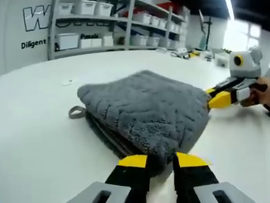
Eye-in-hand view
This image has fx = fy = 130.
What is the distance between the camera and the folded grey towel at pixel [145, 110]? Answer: That's 5.7 inches.
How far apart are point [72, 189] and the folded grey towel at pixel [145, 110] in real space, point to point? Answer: roughly 4.8 inches
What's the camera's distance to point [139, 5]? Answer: Approximately 96.9 inches.
